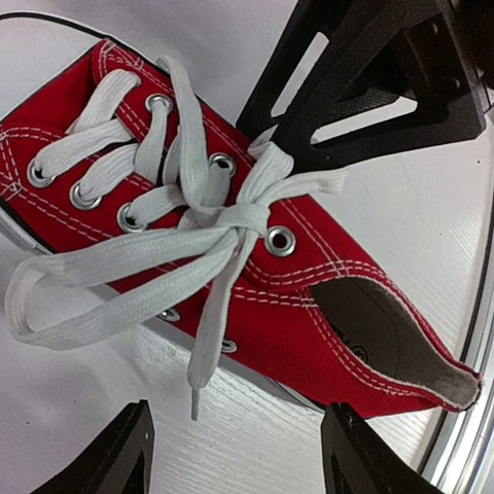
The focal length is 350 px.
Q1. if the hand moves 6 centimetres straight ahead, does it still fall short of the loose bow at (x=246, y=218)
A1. no

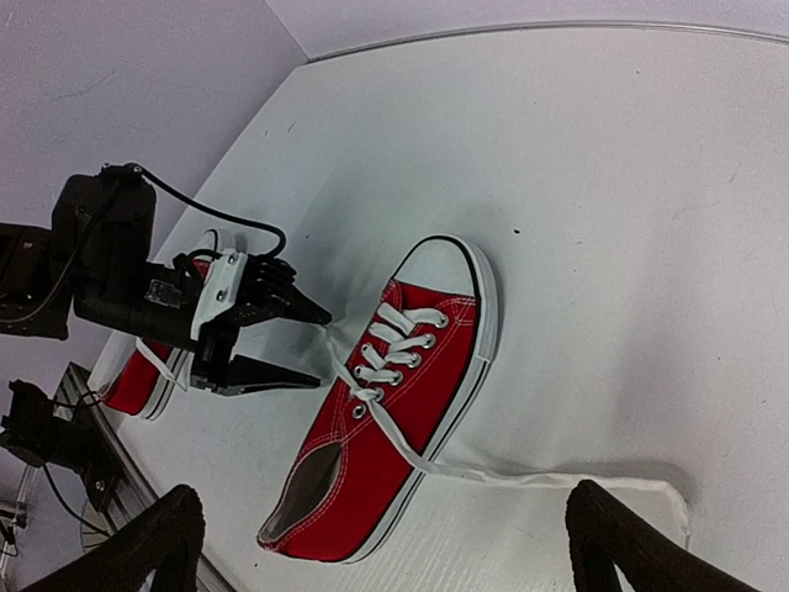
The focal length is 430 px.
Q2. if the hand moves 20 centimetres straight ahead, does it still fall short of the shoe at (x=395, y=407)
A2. no

